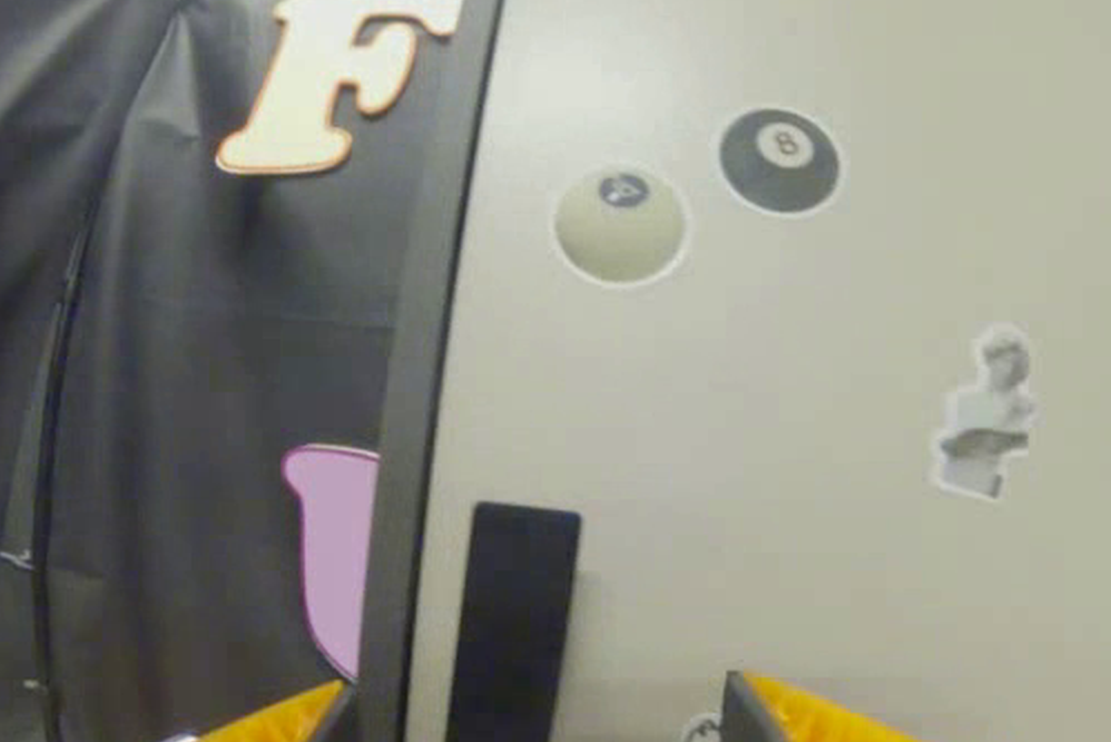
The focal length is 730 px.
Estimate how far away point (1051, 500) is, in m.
0.193
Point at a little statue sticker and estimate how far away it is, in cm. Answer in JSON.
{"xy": [987, 413], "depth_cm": 19.9}
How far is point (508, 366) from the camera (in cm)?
21.7
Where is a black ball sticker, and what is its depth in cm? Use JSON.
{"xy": [778, 159], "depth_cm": 21.6}
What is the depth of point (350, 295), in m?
0.672
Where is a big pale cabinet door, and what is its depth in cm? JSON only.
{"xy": [885, 466], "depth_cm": 20.1}
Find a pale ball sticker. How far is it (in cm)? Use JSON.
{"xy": [622, 228], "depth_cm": 21.9}
